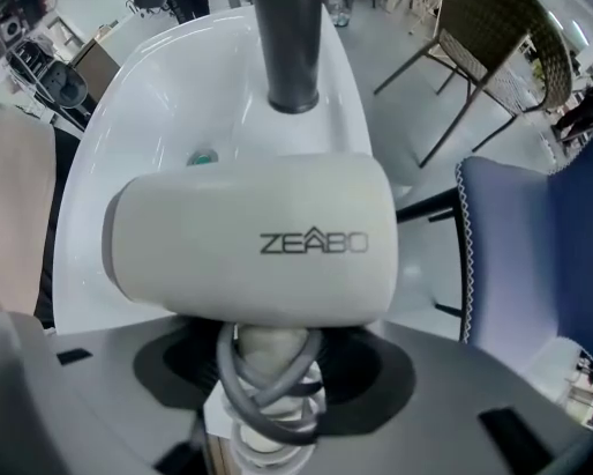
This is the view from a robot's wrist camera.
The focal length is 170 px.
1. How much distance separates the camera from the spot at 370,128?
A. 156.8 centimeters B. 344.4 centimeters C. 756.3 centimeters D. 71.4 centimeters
D.
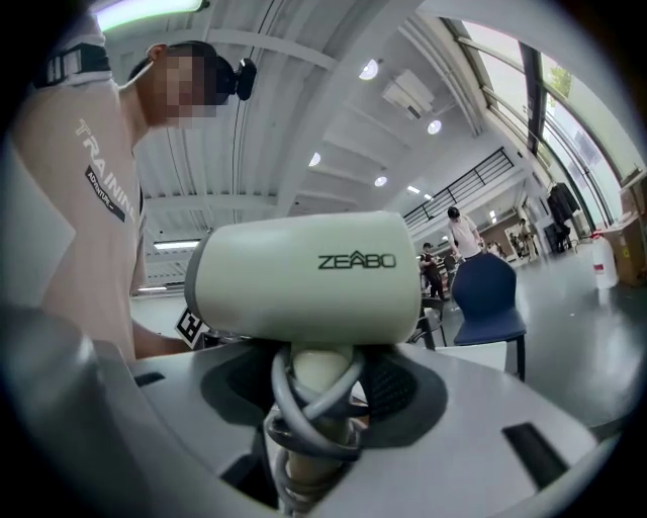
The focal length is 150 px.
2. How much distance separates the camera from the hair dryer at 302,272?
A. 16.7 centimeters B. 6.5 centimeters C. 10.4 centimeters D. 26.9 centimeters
B.
